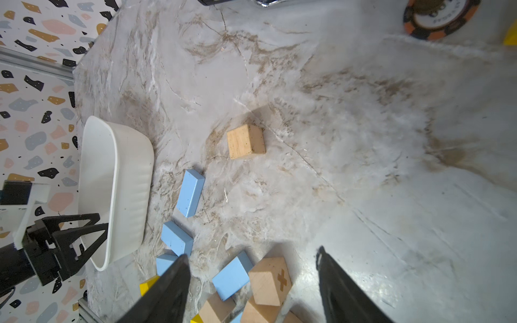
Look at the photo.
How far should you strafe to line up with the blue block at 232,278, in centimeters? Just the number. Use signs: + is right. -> -2.8
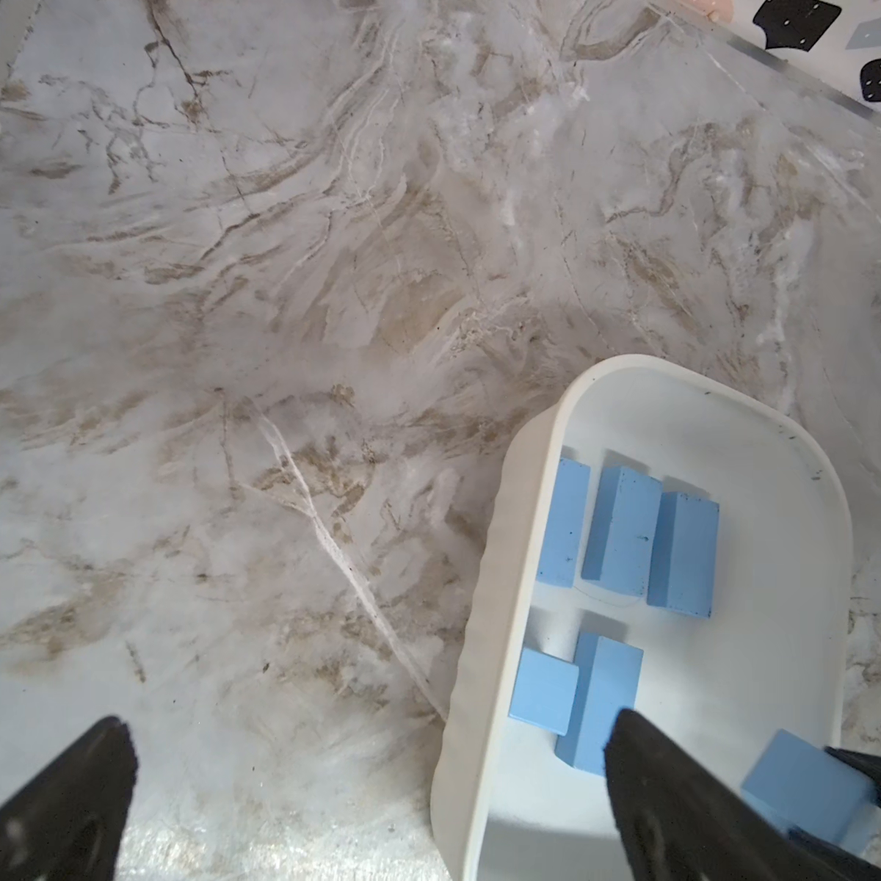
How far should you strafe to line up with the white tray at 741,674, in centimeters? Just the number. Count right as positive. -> 19.2
